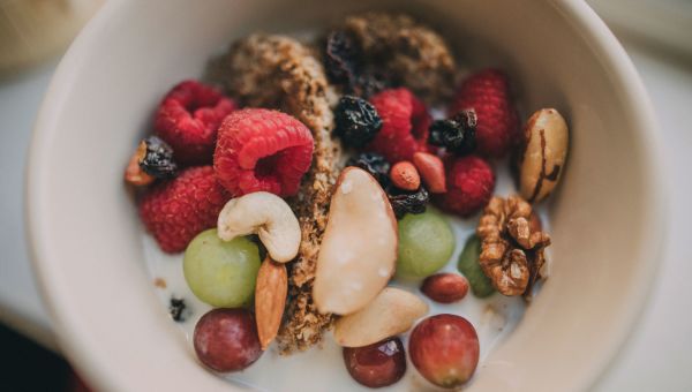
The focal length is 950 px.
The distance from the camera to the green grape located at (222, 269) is 228 mm.
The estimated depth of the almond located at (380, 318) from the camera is 230 mm.
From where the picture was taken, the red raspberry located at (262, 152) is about 223 mm away.
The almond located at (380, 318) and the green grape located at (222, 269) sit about 40 mm from each other.
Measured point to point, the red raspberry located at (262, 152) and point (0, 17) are 81 mm apart.
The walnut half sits 241 mm from the camera.
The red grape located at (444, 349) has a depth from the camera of 227 mm.
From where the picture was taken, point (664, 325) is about 255 mm away.
